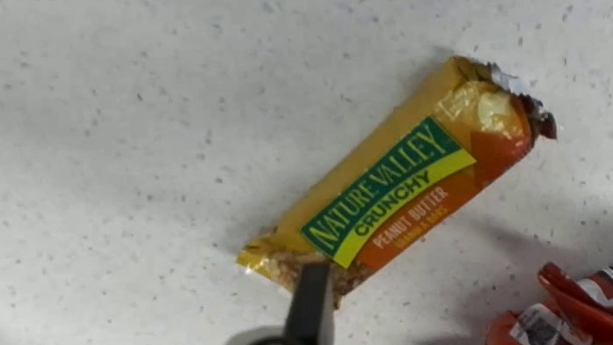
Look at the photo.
Query: How far is the spot at pixel 7,100 from me, looking through this camera, in centimetres?
Result: about 25.9 centimetres
Query: What distance separates the spot at pixel 425,141 from the camera, in centimetres?
Result: about 22.7 centimetres
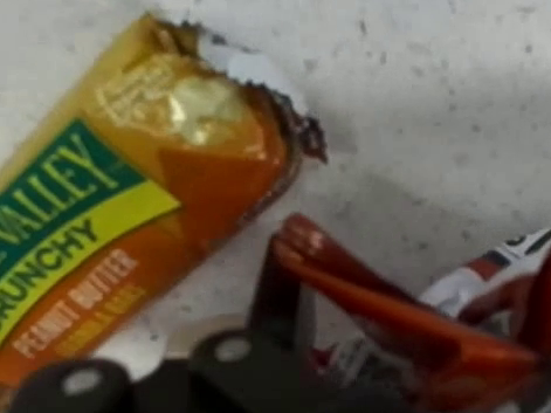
Query: How far is the spot at pixel 452,54 from me, looking through this camera, in centimetres?
Result: about 17.1 centimetres
Query: What distance separates the spot at pixel 234,264 from the camera, in centimetres?
Result: about 19.9 centimetres
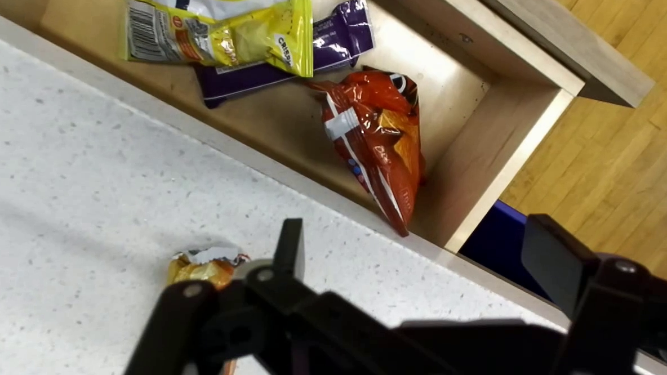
Query: How far is the spot at pixel 452,122 from me, looking through this camera, in centimetres?
Result: about 38.4 centimetres
Query: What distance separates the spot at pixel 351,325 from the camera, in centimetres?
Result: about 8.9 centimetres
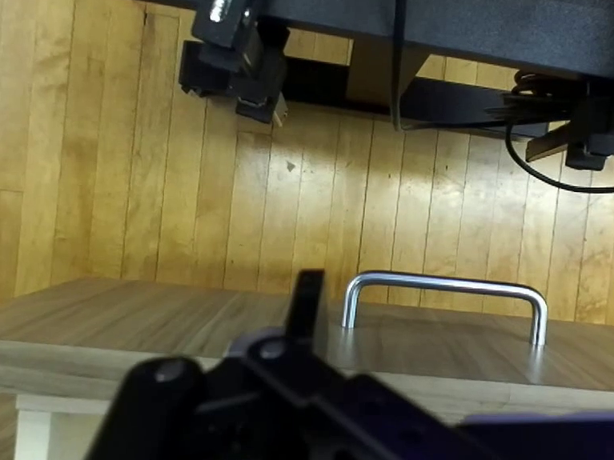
Query: How far is the spot at pixel 524,41 from me, looking through this camera, in centimetres?
Result: about 27.2 centimetres
Query: What distance separates the spot at pixel 282,5 from the camera, in centimetres?
Result: about 27.5 centimetres
